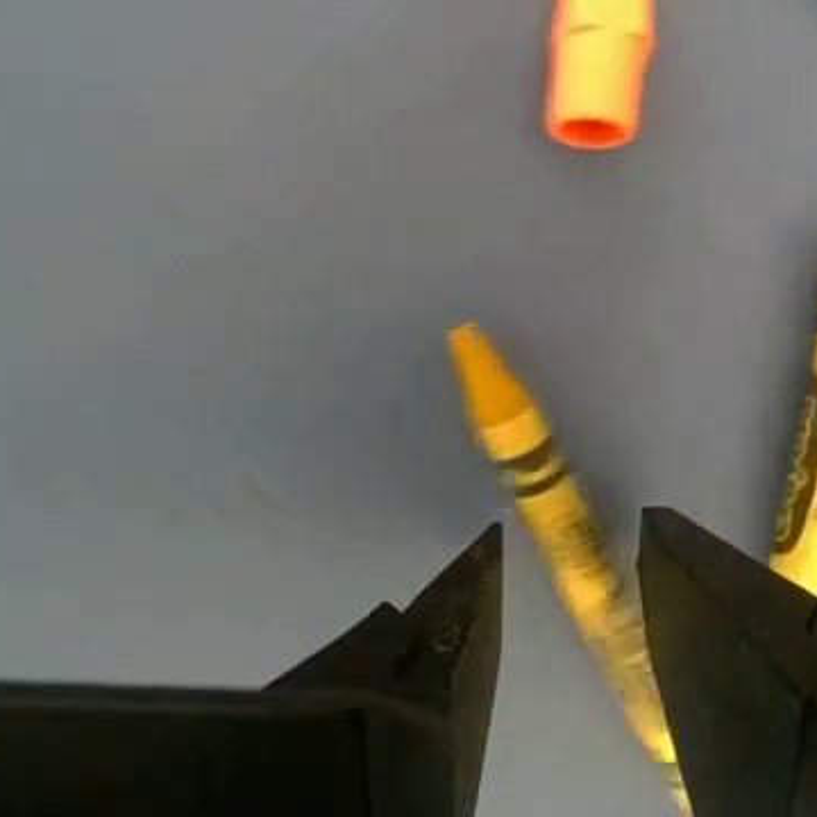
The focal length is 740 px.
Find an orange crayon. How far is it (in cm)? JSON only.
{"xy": [602, 35], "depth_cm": 8.3}
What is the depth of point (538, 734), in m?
0.127
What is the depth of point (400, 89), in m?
0.091
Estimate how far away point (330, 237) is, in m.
0.096
